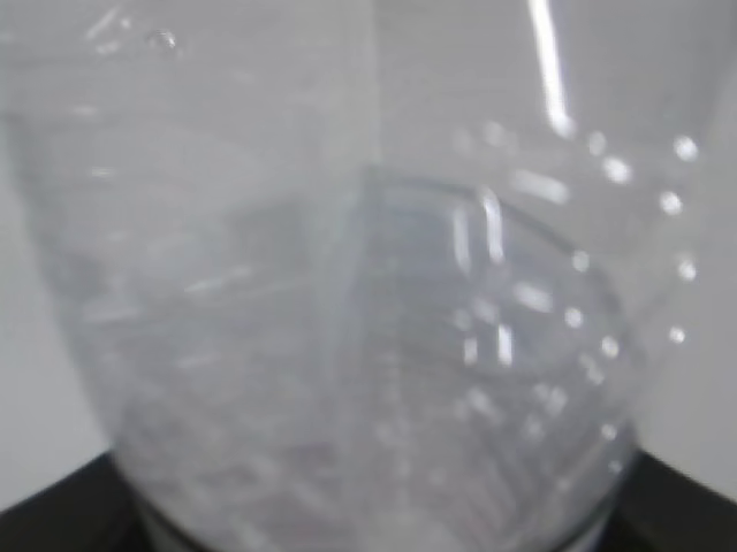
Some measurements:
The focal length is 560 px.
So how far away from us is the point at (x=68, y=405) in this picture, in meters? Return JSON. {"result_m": 0.381}
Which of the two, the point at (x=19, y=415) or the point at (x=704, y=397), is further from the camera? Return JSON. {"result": "point at (x=19, y=415)"}
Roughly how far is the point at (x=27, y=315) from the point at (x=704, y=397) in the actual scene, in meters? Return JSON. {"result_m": 0.380}
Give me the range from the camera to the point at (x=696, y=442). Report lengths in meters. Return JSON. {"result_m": 0.275}
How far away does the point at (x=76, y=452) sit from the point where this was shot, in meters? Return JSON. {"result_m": 0.386}
